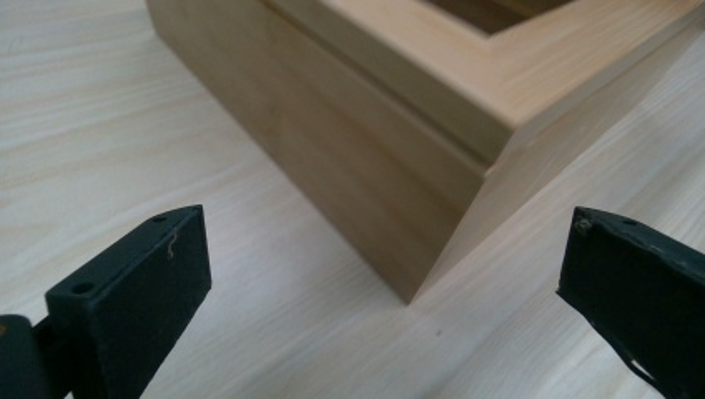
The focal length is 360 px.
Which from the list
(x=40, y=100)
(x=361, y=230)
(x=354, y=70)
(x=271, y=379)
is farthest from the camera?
(x=40, y=100)

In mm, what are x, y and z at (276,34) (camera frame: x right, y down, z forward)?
(-25, -55, 120)

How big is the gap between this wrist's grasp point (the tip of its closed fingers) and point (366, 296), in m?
0.042

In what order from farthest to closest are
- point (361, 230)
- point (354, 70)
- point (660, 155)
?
point (660, 155) → point (361, 230) → point (354, 70)

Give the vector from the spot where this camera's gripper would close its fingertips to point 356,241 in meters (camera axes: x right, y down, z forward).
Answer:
(-0.008, 0.011, 0.034)

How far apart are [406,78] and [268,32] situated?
0.210 ft

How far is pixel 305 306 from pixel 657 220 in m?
0.184

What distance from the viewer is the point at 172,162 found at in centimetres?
17.0

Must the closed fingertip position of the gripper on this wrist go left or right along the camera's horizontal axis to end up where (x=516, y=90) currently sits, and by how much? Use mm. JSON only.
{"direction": "right", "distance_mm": 25}

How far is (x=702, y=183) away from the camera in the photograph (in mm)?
207

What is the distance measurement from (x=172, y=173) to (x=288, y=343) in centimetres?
9.5

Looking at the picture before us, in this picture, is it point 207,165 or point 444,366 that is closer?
point 444,366

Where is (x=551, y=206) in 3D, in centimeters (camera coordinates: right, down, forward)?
(10.1, 0.4, 18.0)

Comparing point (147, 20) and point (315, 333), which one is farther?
point (147, 20)

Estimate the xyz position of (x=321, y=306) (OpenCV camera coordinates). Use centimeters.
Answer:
(-1.1, 4.1, 13.5)

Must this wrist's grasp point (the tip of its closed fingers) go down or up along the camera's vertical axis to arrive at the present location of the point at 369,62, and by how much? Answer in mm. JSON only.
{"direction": "up", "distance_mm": 41}

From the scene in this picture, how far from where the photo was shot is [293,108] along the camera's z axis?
13.5cm

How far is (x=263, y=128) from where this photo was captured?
0.545ft

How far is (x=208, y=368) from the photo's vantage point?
118mm

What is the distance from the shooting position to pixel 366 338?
0.130 meters

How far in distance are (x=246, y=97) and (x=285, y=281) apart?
0.085m

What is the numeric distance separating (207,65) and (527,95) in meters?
0.165

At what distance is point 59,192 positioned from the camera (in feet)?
0.500

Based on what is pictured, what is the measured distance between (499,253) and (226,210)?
12.1 cm

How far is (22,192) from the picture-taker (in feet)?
0.493

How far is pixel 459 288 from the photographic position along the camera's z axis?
0.481 feet

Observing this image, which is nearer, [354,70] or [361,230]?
[354,70]
